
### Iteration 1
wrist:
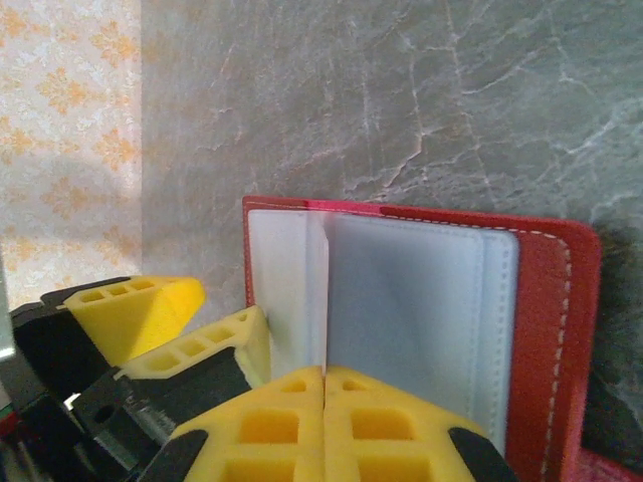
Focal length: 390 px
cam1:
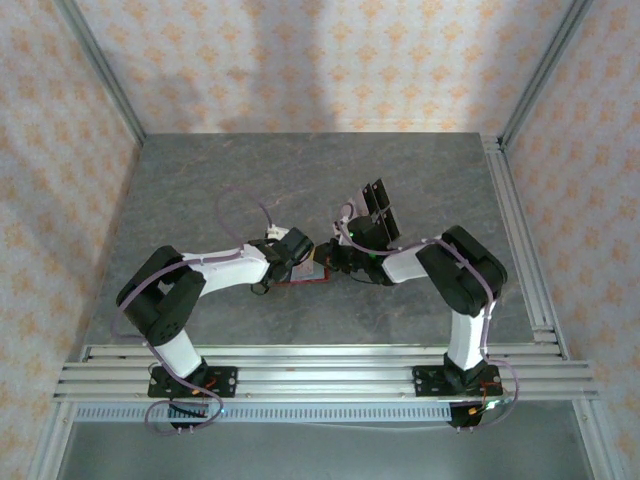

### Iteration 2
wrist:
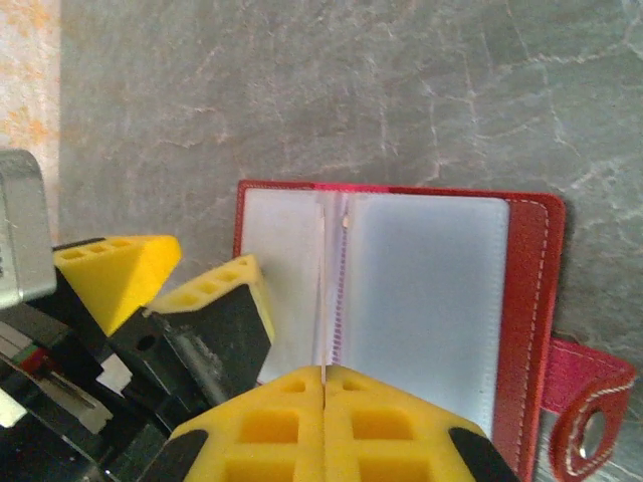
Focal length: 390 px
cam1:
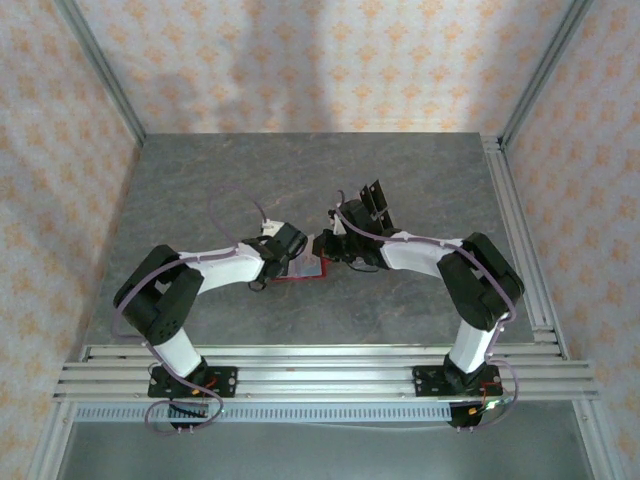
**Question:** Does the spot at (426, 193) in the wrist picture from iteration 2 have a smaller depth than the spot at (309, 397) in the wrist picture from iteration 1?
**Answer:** nope

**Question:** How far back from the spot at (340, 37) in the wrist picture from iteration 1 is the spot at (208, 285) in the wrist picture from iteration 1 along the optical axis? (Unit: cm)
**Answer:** 14.6

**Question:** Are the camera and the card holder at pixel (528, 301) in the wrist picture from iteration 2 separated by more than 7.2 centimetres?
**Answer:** yep

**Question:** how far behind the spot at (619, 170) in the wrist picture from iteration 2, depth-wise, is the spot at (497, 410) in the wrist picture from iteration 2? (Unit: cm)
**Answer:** 2.0

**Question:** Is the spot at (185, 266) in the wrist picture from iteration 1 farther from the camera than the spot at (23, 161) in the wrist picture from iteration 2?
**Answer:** yep

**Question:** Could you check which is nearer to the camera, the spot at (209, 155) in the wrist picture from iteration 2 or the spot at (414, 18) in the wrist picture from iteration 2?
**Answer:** spot at (414, 18) in the wrist picture from iteration 2

